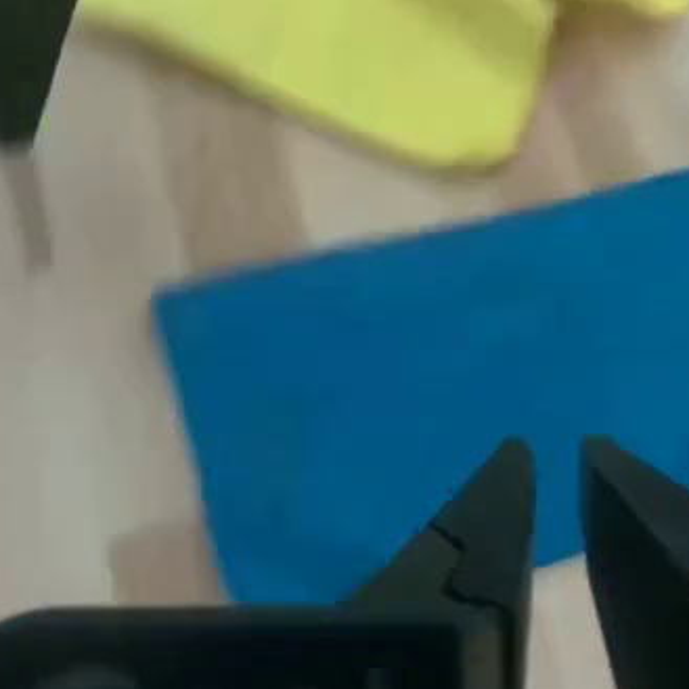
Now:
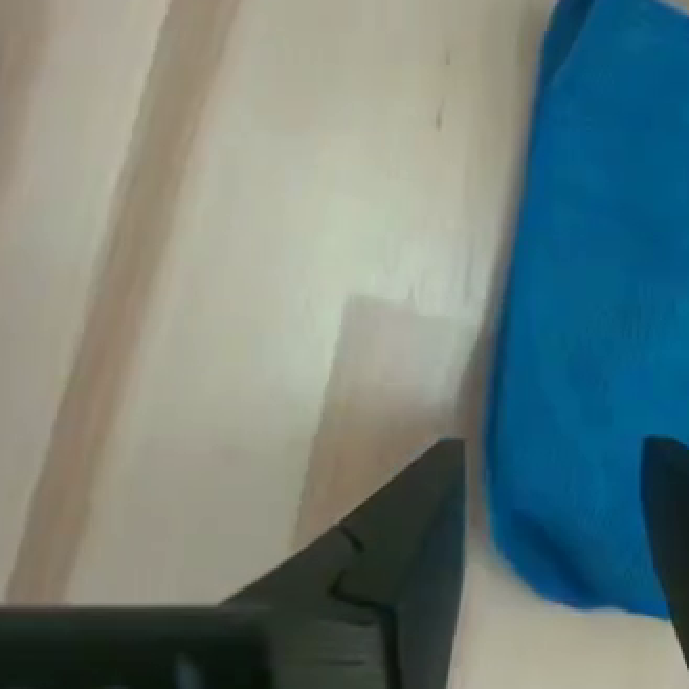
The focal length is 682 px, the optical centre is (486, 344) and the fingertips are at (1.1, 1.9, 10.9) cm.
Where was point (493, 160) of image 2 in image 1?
[162, 411]
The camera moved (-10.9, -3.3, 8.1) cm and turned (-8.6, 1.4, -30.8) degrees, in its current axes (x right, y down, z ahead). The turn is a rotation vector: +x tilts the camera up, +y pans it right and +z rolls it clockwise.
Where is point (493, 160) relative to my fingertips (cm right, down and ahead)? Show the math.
Same point in image 1: (162, 411)
Lens distortion: small
Corrected for the turn = (162, 411) rotated by (8.6, -1.4, 30.8) degrees = (176, 129)
Shift in x = 176 - 493 = -317 px
Pixels from centre = 176 - 486 = -310 px
Depth = (focal length * move right - pixels from centre * move ahead) / shift = (682 * (-10.9) - (-310) * 8.1) / (-317) = (-7433.8 - (-2511)) / (-317) = -4922.8 / (-317) = 15.5 cm
Right of the camera = (x - centre x) * depth / focal length = (493 - 486) * 15.5 / 682 = 0.2 cm
Down from the camera = (y - centre y) * depth / focal length = (160 - 344) * 15.5 / 682 = -4.2 cm
Offset = (right, down, depth) - fingertips = (0.2, -4.2, 15.5) - (1.1, 1.9, 10.9) = (-0.9, -6.1, 4.6) cm
Between the fingers? no
